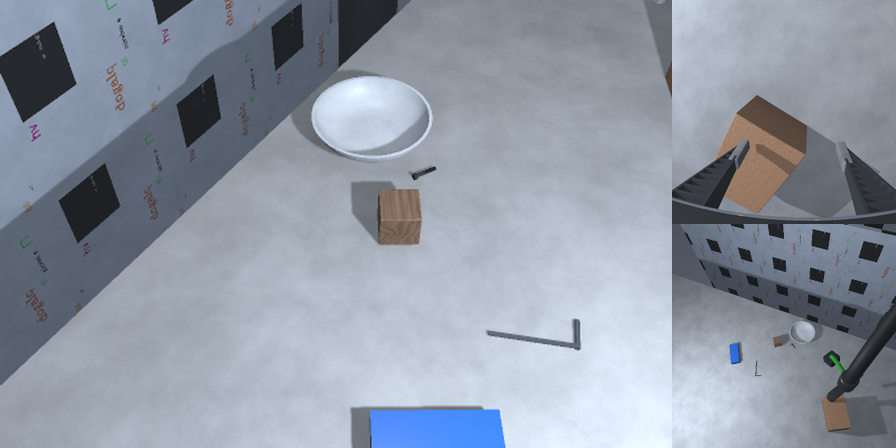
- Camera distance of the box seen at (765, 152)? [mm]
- approximately 175 mm
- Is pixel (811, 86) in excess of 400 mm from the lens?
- no
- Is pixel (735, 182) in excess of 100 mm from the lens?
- yes
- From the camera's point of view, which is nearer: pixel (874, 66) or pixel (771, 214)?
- pixel (874, 66)
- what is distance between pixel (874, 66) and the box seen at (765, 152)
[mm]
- approximately 164 mm
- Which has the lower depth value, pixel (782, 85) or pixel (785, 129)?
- pixel (785, 129)
